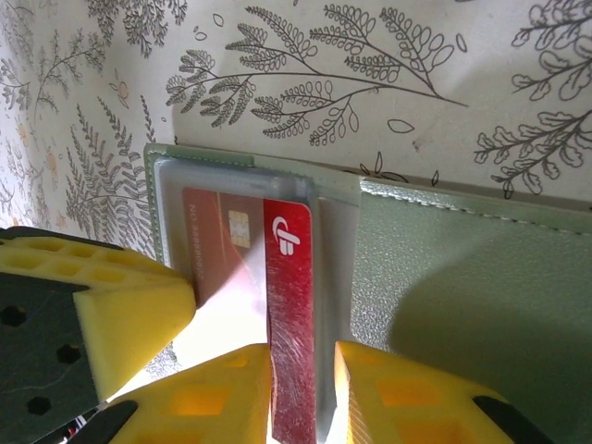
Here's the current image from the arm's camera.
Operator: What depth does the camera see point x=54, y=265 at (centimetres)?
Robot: About 11.2 cm
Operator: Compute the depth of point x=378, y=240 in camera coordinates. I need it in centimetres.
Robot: About 9.2 cm
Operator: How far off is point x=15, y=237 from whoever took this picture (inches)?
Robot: About 4.9 in
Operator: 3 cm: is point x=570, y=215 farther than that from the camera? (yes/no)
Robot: Yes
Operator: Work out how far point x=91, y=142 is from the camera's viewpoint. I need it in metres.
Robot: About 0.198 m
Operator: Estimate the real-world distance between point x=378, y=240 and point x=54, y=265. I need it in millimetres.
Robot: About 100 mm
